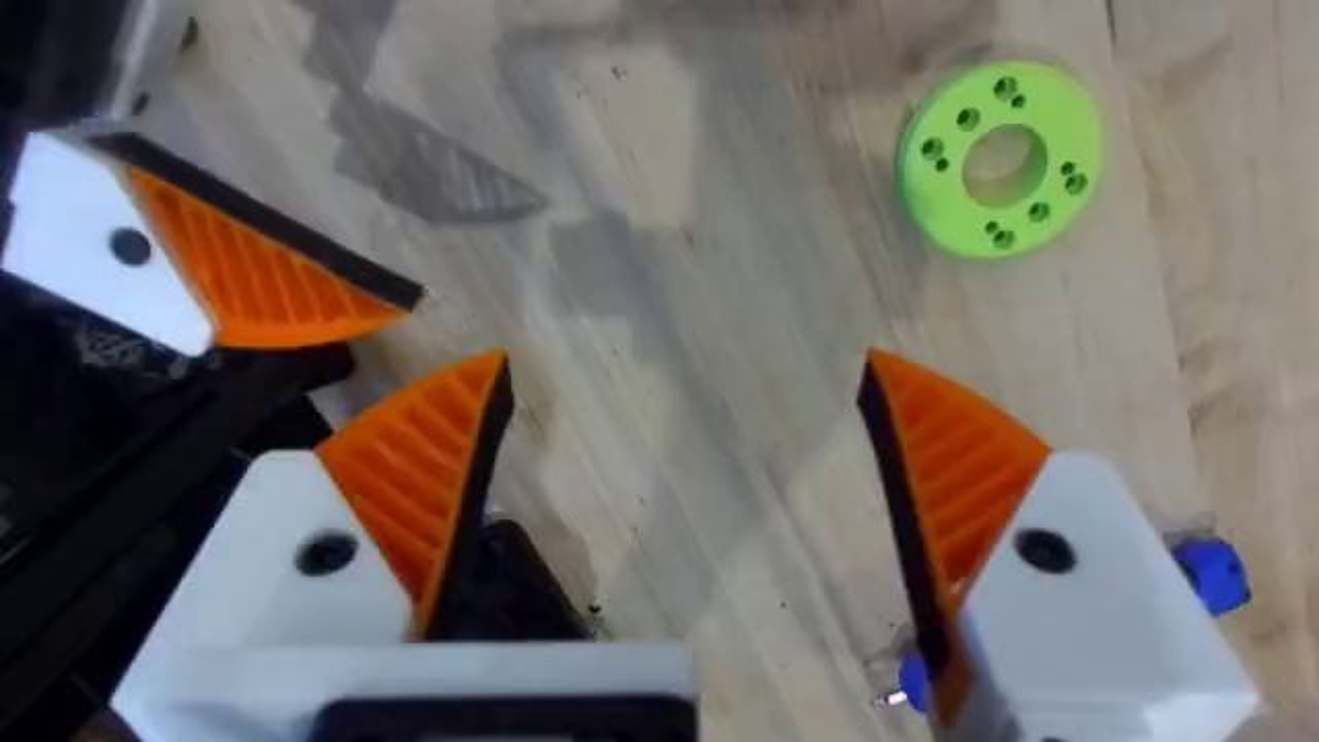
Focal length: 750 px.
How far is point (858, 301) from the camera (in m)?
0.390
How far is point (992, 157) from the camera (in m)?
0.354
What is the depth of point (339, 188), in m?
0.377
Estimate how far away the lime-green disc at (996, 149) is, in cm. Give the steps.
Real span ≈ 8.7 cm
Opposite edges: (955, 79), (1050, 238)
Span in the image = sqrt((1050 - 955)^2 + (238 - 79)^2) = 185 px
Distance = focal length * real span / span in the image = 750 * 8.7 / 185 = 35.3 cm
